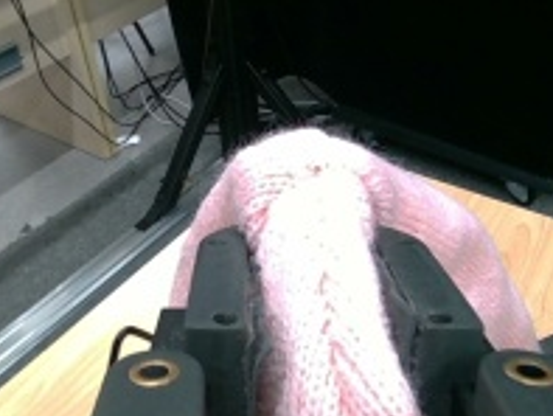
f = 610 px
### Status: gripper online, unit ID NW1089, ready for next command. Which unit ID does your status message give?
NW1089

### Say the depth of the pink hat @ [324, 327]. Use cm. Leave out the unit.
8

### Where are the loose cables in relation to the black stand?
The loose cables are on the floor to the left of the black stand, near the wooden furniture.

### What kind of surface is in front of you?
It is a light wood-look tabletop.

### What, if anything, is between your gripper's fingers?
A pink knitted item.

